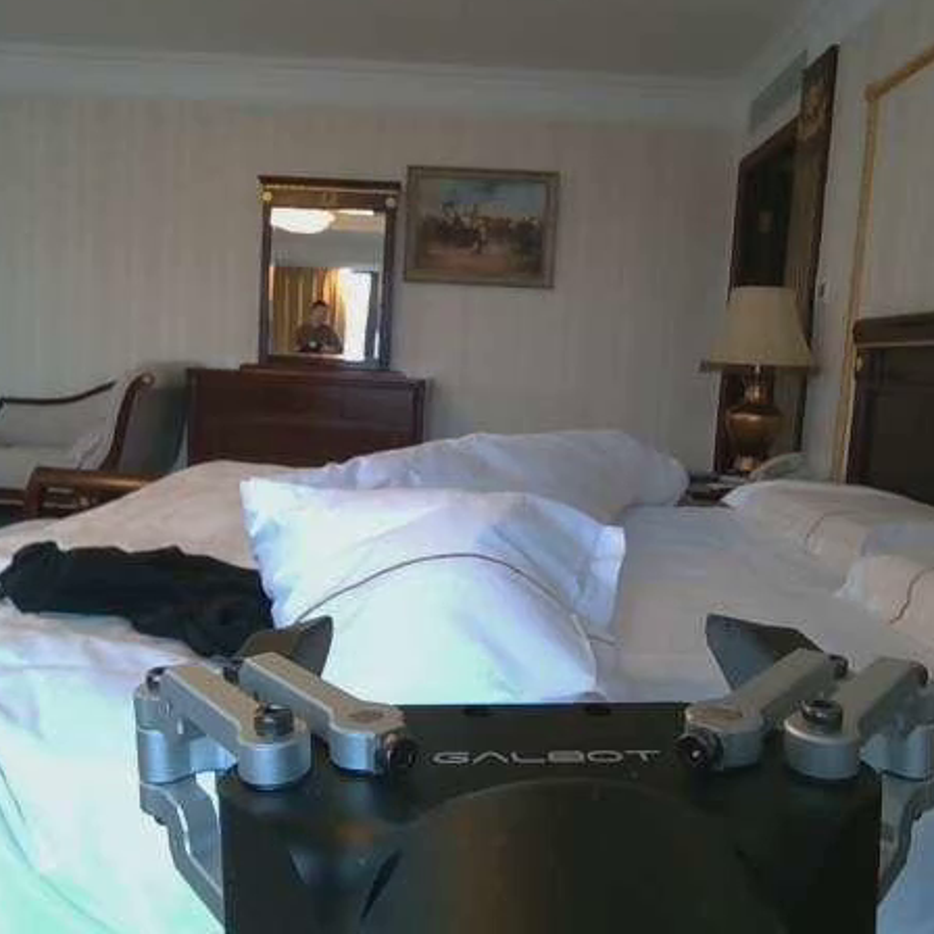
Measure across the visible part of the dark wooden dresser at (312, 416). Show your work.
True size ≈ 108.0 cm
Edges: (191, 414), (424, 418)
Size in pixels = sqrt((424 - 191)^2 + (418 - 414)^2) = 233 px
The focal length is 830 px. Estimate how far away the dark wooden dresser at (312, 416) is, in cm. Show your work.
Depth = focal length * true size / size in pixels = 830 * 108.0 / 233 = 384.7 cm
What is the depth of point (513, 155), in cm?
407.4
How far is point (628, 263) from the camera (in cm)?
412.1
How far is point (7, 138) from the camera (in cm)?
408.5
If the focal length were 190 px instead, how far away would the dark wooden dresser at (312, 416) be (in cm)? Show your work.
Depth = focal length * true size / size in pixels = 190 * 108.0 / 233 = 88.1 cm
